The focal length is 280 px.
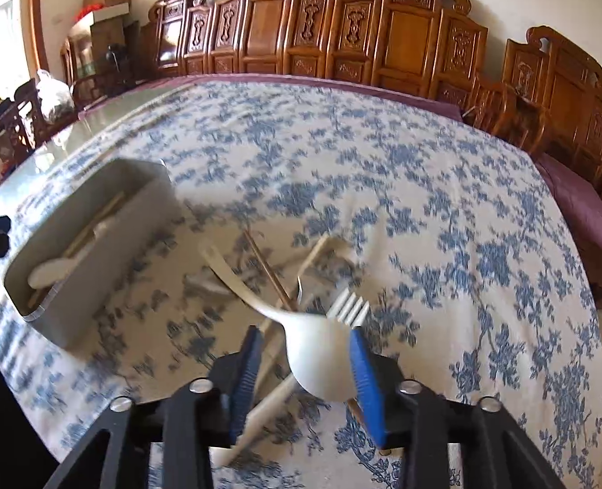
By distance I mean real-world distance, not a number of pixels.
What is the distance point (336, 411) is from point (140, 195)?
9.41 inches

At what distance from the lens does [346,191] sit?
1.008 ft

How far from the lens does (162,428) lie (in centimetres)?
5.9

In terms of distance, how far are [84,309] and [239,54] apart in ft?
4.971

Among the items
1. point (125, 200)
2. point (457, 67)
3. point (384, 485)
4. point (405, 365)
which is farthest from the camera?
point (457, 67)

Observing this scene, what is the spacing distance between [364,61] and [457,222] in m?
1.114

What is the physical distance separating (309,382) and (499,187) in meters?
0.408

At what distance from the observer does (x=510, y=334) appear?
0.600 feet

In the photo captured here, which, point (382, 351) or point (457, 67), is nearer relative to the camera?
point (382, 351)

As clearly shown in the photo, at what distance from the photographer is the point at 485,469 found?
0.123 feet

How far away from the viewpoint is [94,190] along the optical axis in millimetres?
264

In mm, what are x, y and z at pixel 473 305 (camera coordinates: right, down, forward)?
(152, 51, 204)

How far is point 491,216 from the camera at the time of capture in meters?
0.293

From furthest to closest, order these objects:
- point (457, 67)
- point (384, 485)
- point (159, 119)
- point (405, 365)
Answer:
point (457, 67)
point (159, 119)
point (405, 365)
point (384, 485)

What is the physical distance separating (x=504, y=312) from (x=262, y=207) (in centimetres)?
26.5

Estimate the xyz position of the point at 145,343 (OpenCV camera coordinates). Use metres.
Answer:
(-0.122, 0.074, 0.179)

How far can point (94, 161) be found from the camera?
393 mm

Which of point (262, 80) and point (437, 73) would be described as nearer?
point (437, 73)

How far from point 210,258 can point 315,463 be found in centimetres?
18.5

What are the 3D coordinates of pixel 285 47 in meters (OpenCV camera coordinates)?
(-0.081, -0.991, 1.116)

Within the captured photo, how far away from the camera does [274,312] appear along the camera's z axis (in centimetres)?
18.7

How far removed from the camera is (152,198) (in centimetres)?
23.6

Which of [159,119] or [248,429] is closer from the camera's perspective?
[248,429]
